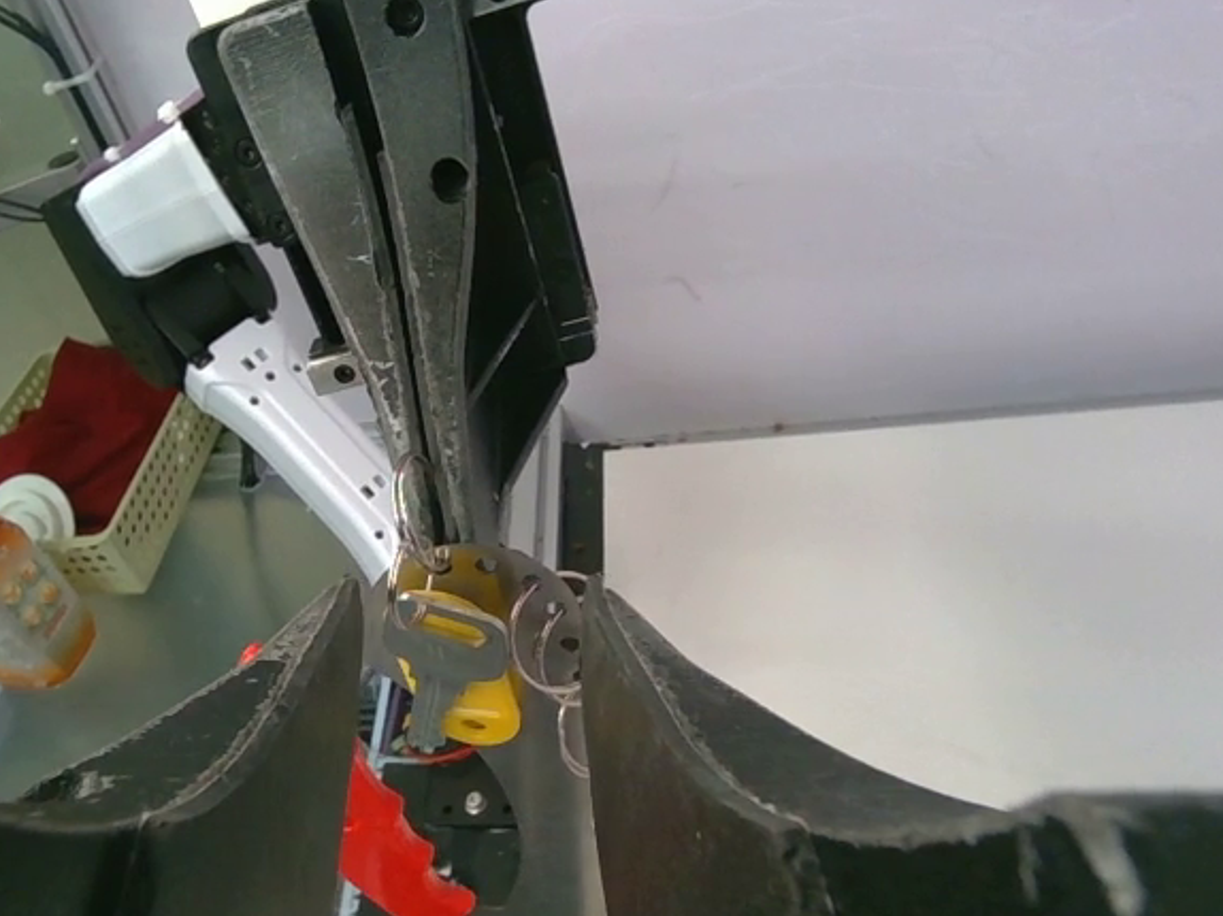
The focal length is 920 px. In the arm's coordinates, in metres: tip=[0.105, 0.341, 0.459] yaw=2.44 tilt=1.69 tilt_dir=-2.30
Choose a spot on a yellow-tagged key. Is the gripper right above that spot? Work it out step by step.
Yellow-tagged key: at (474, 708)
Spot straight below the gripper: (499, 697)
Gap right in the picture ≈ -0.006 m
Gap up in the picture ≈ 0.003 m
Picture right, in the arm's axes = (cos(yaw), sin(yaw)) = (cos(2.44), sin(2.44)) = (-0.764, 0.645)
Picture up, in the arm's axes = (-sin(yaw), cos(yaw)) = (-0.645, -0.764)
Move = gap right × picture right + gap up × picture up = -0.006 × (-0.764, 0.645) + 0.003 × (-0.645, -0.764) = (0.003, -0.006) m
New position = tip + move = (0.105, 0.341) + (0.003, -0.006) = (0.108, 0.335) m
Length of the move = √(0.003² + (-0.006)²) = 0.007 m
Lined up (within 0.02 m)? 0.007 < 0.02, so yes
